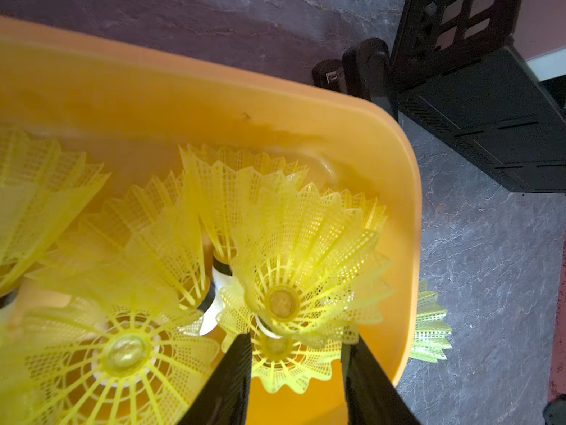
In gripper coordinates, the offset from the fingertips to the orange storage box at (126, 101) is 67 millimeters to the left, 80 millimeters up and 41 millimeters forward.
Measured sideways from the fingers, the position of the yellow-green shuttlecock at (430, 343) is 99 millimeters to the right.
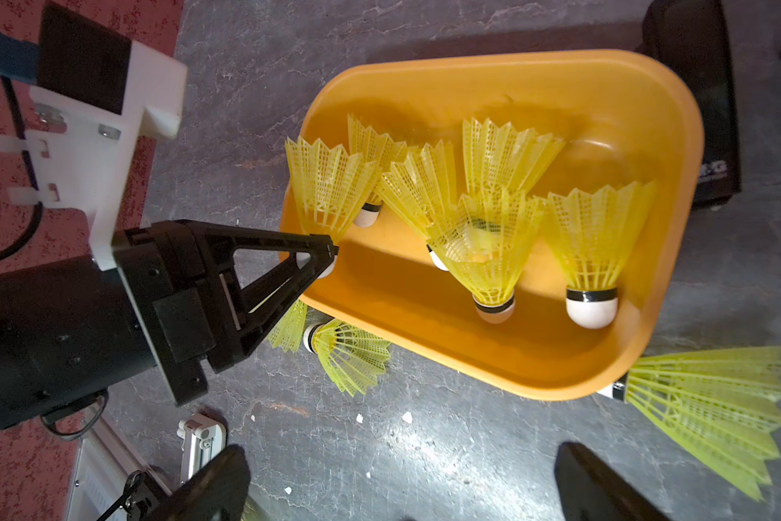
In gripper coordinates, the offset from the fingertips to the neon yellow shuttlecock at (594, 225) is 98 millimeters to the right, 37 millimeters up and 98 millimeters forward.
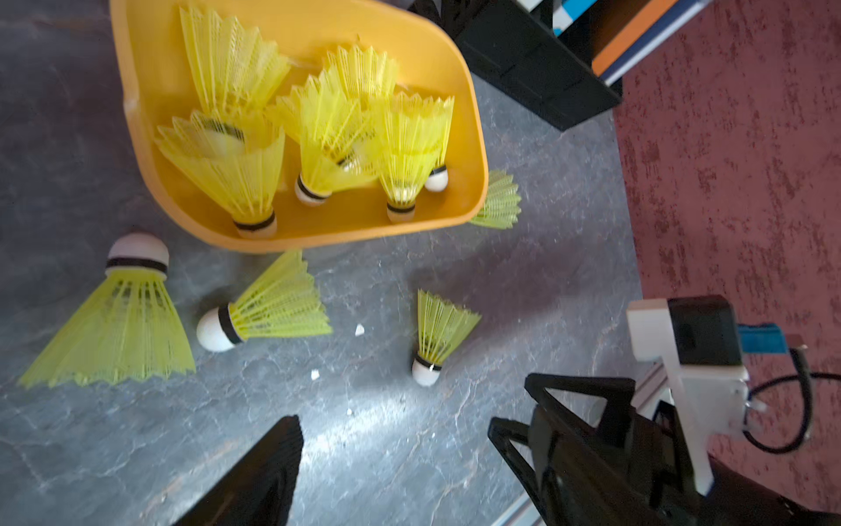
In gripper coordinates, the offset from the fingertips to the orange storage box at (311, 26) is 79 millimeters to the left, 135 millimeters up and 208 millimeters forward.
